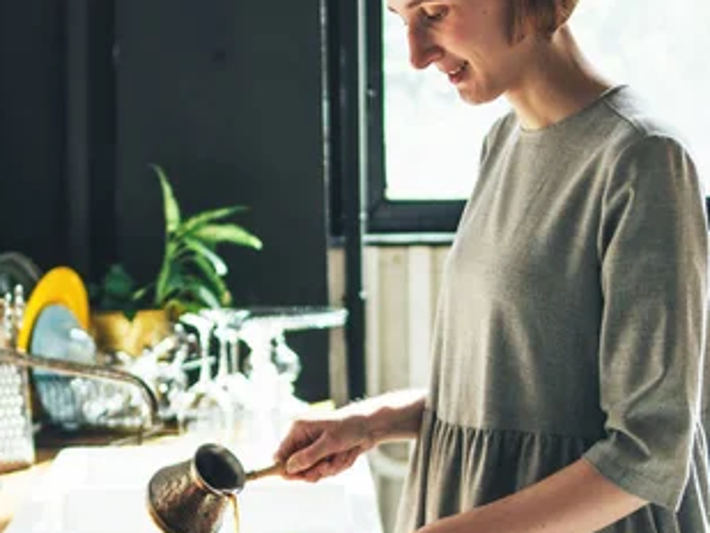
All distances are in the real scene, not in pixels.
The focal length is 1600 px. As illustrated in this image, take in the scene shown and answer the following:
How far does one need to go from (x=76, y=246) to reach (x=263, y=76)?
443 mm

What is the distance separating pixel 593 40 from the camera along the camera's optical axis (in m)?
3.09

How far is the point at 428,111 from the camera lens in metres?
3.09

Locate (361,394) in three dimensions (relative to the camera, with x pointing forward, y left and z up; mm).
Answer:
(2929, -13, -233)

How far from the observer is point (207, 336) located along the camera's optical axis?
8.07 feet

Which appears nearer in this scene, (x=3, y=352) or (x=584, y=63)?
(x=584, y=63)

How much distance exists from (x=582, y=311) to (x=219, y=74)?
1383mm

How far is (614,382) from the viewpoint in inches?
55.5

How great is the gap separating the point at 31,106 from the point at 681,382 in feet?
5.63

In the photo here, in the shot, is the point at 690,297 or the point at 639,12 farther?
the point at 639,12

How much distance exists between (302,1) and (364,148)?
15.2 inches

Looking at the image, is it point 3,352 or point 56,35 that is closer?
point 3,352

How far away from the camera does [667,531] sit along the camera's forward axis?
1.51 metres

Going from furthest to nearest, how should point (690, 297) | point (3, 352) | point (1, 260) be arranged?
1. point (1, 260)
2. point (3, 352)
3. point (690, 297)

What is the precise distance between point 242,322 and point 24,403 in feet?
1.24

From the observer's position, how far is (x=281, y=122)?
2750 mm

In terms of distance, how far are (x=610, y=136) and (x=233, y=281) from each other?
135 centimetres

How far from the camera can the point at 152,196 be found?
9.04ft

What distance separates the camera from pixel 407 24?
5.13 feet

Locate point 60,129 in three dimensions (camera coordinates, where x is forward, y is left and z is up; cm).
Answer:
(283, 52, 24)

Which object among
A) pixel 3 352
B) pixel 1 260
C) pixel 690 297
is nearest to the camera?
pixel 690 297

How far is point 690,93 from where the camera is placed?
311 centimetres

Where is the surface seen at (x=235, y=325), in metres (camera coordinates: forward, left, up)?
(2.44, 0.18, -0.09)
